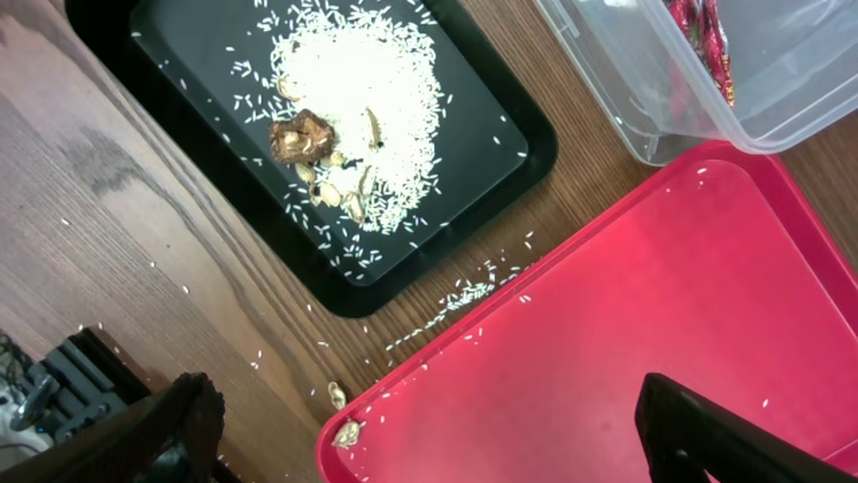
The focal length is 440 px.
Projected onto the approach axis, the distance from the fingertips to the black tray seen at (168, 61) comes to 9.9 inches.
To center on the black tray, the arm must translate left.
